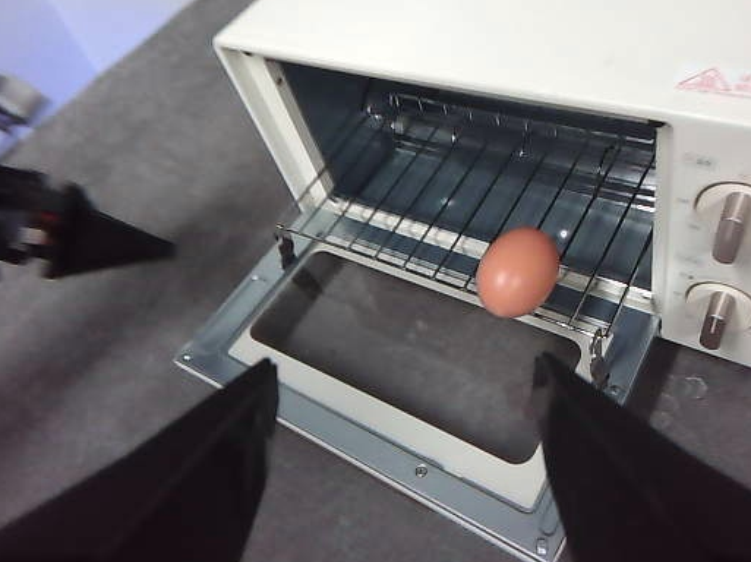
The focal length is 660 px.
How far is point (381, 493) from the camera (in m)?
0.413
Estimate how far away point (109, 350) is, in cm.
54.7
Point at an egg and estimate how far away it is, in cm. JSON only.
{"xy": [517, 271], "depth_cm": 37.0}
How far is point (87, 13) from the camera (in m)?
1.364
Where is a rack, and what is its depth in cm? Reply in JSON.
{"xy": [426, 177], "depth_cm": 55.5}
